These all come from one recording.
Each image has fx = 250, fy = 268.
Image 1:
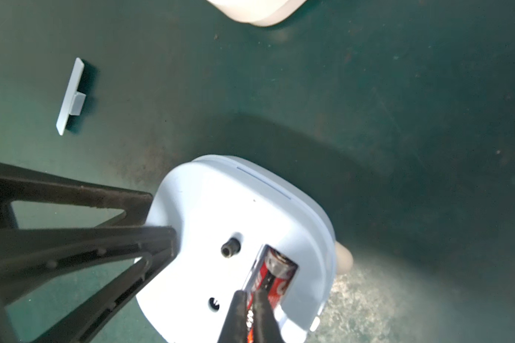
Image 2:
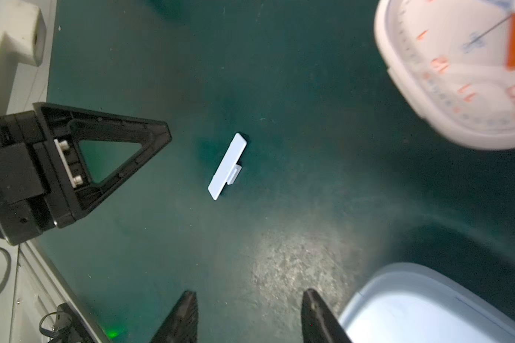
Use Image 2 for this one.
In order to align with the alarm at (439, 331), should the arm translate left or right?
right
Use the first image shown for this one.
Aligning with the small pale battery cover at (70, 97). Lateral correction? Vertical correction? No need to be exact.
left by 0.14 m, then up by 0.04 m
